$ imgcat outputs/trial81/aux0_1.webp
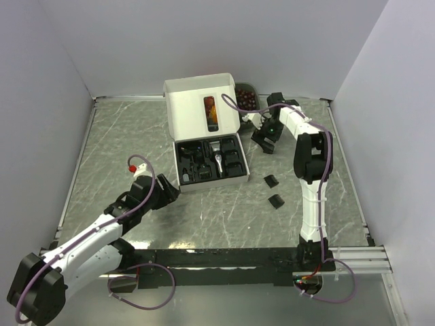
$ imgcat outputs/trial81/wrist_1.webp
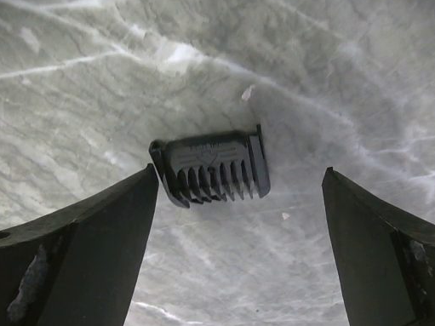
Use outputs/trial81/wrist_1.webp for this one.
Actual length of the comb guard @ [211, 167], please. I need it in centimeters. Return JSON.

{"result_cm": 4.9}

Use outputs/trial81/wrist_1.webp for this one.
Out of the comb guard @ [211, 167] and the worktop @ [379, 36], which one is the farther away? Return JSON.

{"result": "comb guard"}

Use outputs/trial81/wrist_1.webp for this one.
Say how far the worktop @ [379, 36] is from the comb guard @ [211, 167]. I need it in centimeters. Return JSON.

{"result_cm": 8.9}

